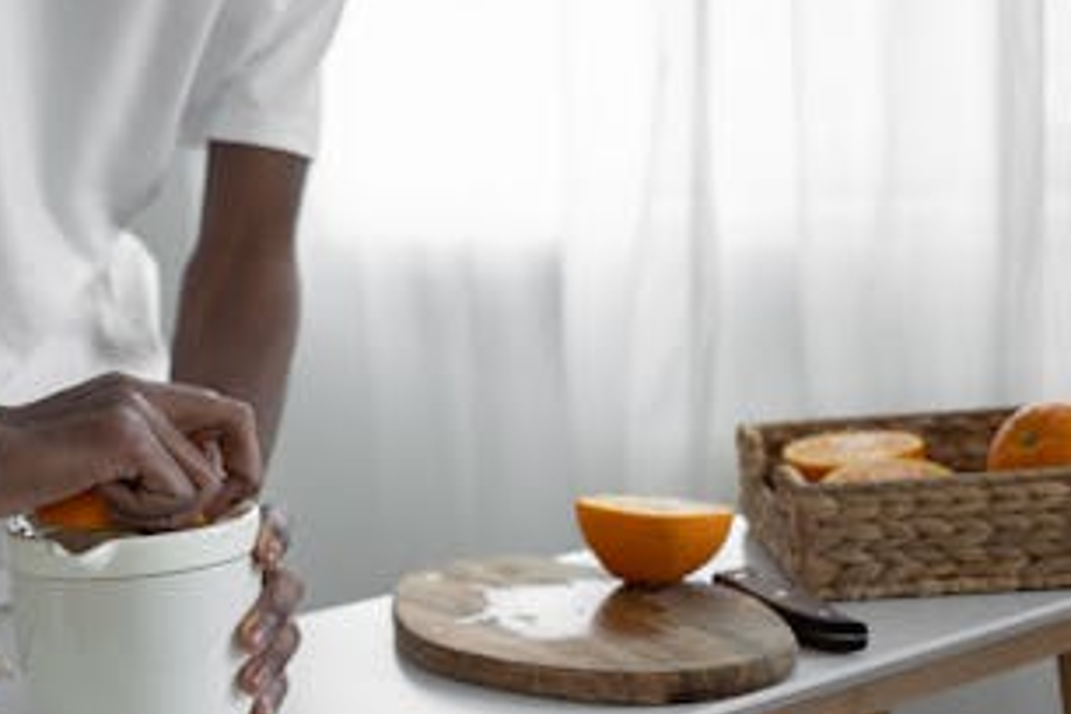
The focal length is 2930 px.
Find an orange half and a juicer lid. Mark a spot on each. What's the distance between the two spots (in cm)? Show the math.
Orange half: at (652, 533), depth ~ 150.8 cm
Juicer lid: at (138, 551), depth ~ 128.9 cm
Difference in the image plane ~ 26.0 cm
Depth difference = 150.8 - 128.9 = 21.9 cm
Distance = sqrt(difference in the image plane**2 + depth difference**2) = sqrt(26.0**2 + 21.9**2) = 34.0 cm
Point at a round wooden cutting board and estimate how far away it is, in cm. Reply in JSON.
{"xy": [586, 631], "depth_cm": 144.7}
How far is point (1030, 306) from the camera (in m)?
1.977
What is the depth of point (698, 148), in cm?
222.0
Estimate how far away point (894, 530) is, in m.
1.536
